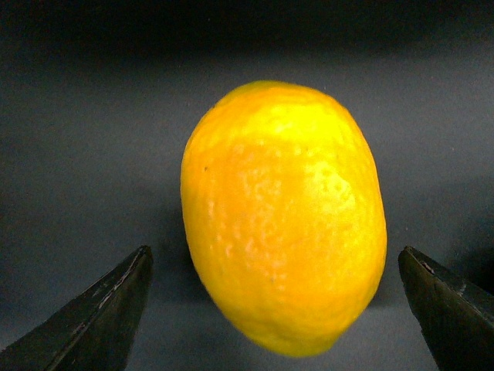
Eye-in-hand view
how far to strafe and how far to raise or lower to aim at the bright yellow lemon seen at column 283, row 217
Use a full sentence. The lateral and vertical move bringing the gripper in line with the bright yellow lemon seen at column 283, row 217 is 0.1 centimetres to the right and 2.9 centimetres up.
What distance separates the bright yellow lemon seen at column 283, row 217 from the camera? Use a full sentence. From where the picture was taken, the bright yellow lemon seen at column 283, row 217 is about 7.0 centimetres away.
